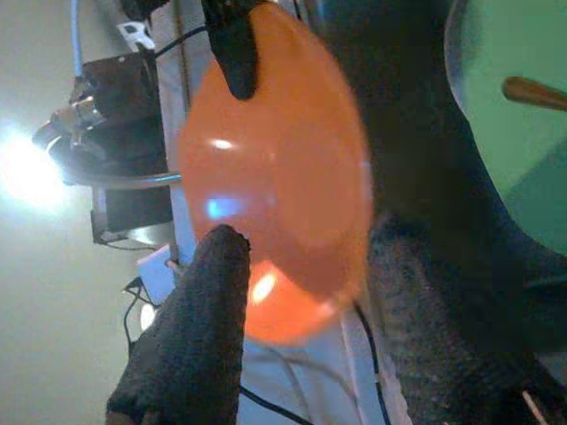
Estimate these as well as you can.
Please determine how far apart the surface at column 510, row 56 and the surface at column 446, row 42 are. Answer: It comes to 7 centimetres.
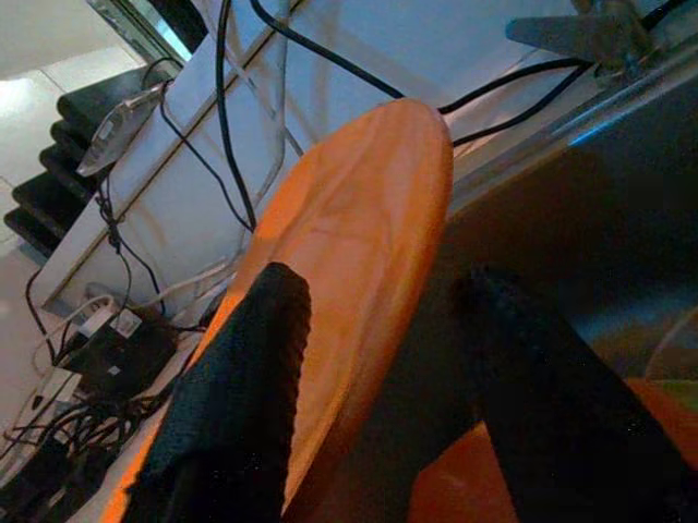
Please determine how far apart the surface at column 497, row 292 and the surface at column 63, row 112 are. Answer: It comes to 65 centimetres.
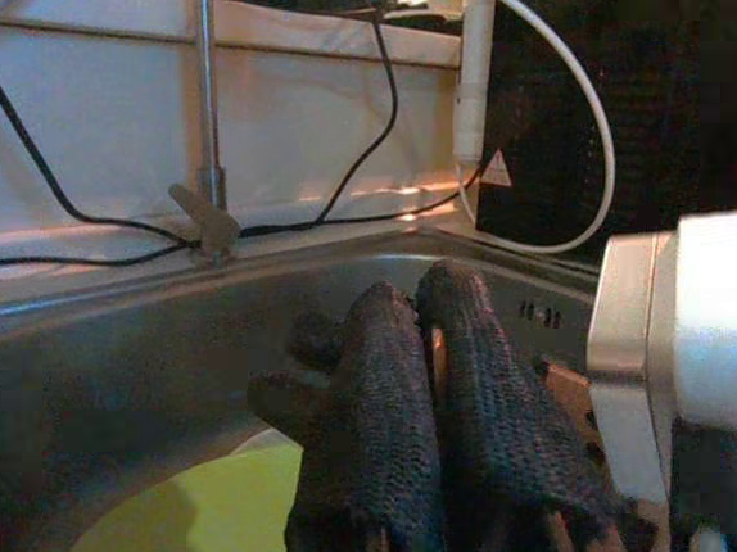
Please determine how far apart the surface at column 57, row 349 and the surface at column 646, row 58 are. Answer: It comes to 55 centimetres.
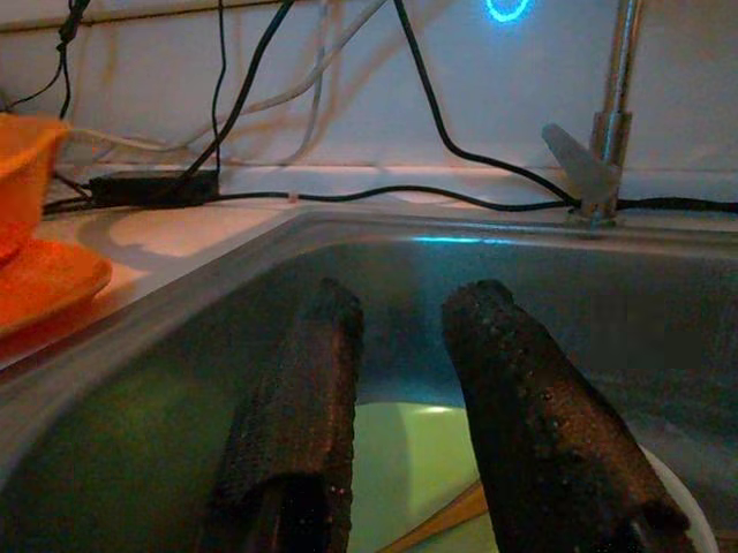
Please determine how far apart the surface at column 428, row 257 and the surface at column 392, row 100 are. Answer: It comes to 17 centimetres.
